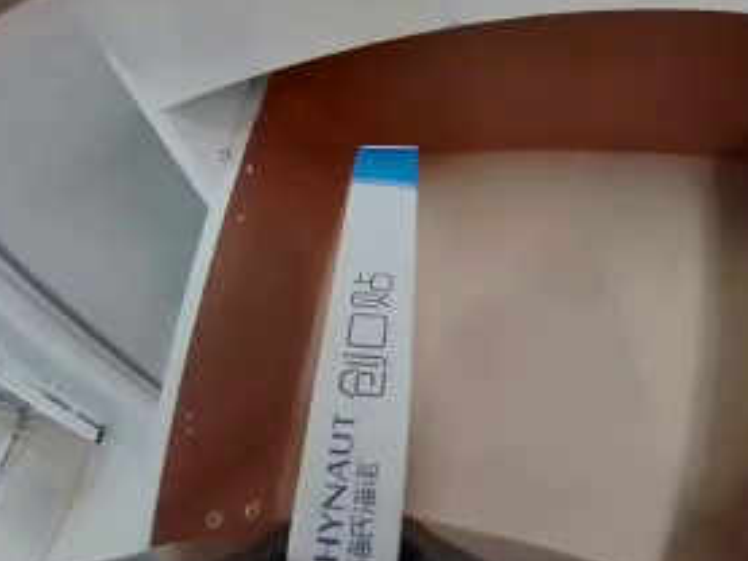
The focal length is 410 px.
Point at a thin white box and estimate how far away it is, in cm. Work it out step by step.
Pixel: (365, 349)
Opposite edges: (318, 368), (412, 379)
Span in pixels = sqrt((412 - 318)^2 + (379 - 368)^2) = 95 px
Real span: about 2.3 cm
Depth = focal length * real span / span in pixels = 410 * 2.3 / 95 = 9.9 cm
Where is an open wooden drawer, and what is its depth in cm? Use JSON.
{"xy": [600, 322], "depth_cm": 19.3}
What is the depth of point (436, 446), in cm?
22.2
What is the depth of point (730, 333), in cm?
16.1
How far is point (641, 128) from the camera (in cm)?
18.1
